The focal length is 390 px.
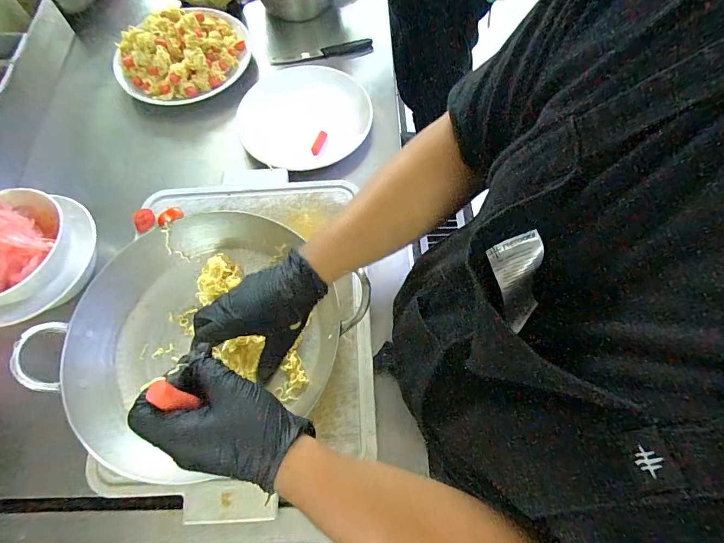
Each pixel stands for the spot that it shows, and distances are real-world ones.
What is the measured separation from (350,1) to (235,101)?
39.2 centimetres

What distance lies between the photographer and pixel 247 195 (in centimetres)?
60.4

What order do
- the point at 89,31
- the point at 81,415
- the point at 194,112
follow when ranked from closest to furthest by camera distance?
the point at 81,415
the point at 194,112
the point at 89,31

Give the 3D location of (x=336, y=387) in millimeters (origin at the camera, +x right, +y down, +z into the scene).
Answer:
(-33, 145, 487)

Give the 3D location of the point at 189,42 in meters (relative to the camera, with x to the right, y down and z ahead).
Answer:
(-0.315, -0.415, 0.692)

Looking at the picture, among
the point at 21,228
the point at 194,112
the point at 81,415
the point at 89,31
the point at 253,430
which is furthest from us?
the point at 89,31

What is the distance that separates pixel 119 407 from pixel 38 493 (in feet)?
0.516

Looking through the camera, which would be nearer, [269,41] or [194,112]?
[194,112]

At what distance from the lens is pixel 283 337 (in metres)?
0.377

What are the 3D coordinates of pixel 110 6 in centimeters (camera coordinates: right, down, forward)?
(-58.9, -62.0, 88.6)

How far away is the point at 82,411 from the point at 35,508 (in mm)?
160

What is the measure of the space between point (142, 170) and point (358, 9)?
61.6cm

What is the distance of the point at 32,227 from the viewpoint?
487 millimetres

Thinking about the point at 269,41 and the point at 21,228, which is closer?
the point at 21,228

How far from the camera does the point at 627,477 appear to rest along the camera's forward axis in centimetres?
24.9

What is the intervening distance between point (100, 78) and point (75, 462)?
2.461ft

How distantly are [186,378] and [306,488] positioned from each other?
4.69 inches

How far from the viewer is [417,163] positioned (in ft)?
1.289

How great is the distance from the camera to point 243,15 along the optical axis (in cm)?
84.8

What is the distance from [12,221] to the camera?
473 mm

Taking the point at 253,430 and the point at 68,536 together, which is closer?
the point at 253,430

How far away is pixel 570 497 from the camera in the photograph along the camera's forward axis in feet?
0.852

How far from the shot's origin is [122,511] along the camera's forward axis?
1.521ft
